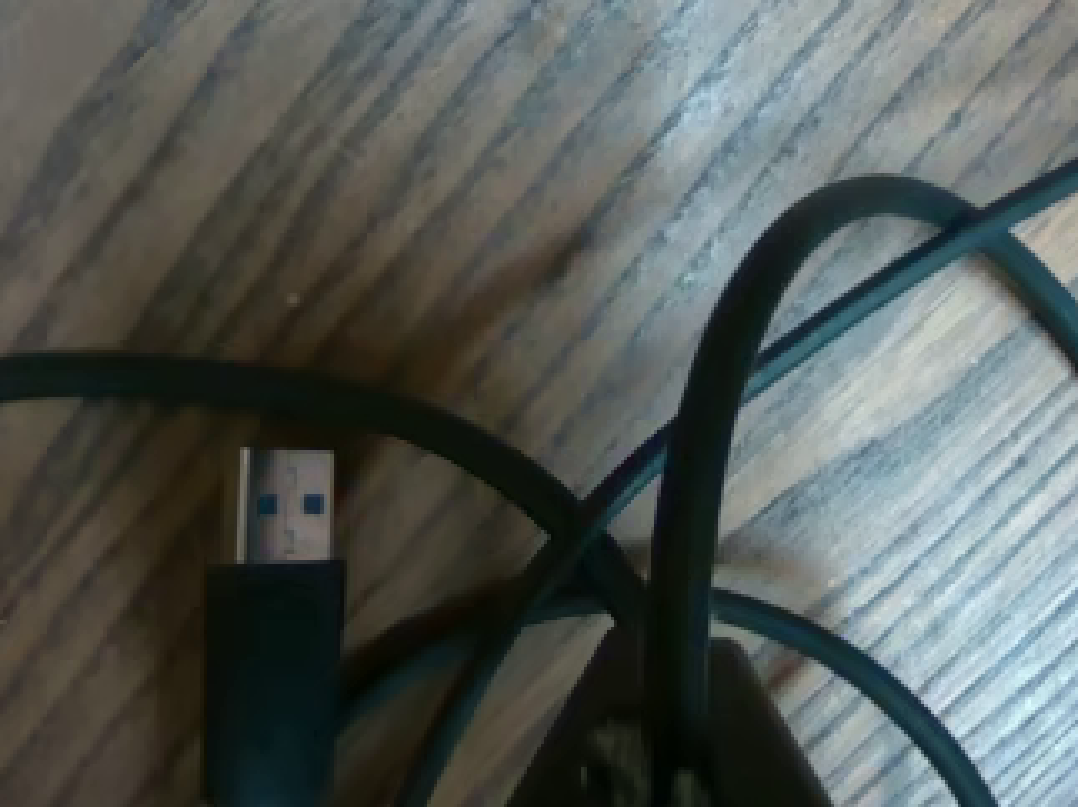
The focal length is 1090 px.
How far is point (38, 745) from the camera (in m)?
0.130
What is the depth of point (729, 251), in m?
0.135
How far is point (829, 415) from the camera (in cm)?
14.0
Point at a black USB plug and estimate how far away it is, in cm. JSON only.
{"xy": [275, 595], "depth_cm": 11.8}
